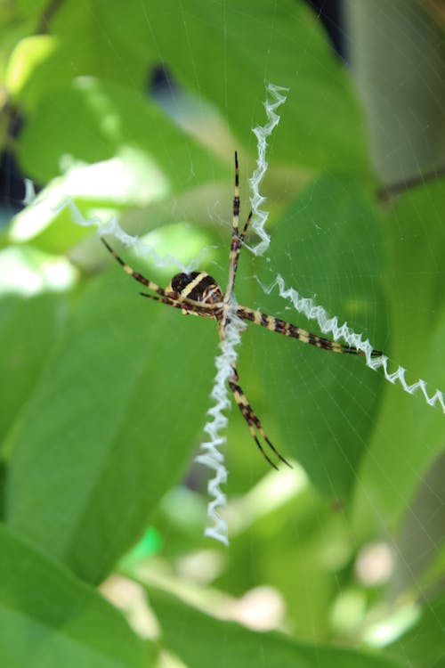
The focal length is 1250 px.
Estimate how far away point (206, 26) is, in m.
0.243
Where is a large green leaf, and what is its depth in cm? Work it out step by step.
Location: (108, 424)
Edges: (57, 555), (156, 304)
Size in the image = √((156 - 57)² + (555 - 304)²) = 270 px
Actual size ≈ 5.1 cm
Distance from the camera = focal length × actual size / size in the image = 1250 × 5.1 / 270 = 23.6 cm
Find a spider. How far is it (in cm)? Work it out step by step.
Location: (219, 309)
Edges: (104, 240), (291, 467)
Size in the image = √((291 - 104)² + (467 - 240)²) = 294 px
Actual size ≈ 6.4 cm
Distance from the camera = focal length × actual size / size in the image = 1250 × 6.4 / 294 = 27.2 cm
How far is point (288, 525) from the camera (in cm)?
29.0
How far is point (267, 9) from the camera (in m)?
0.239
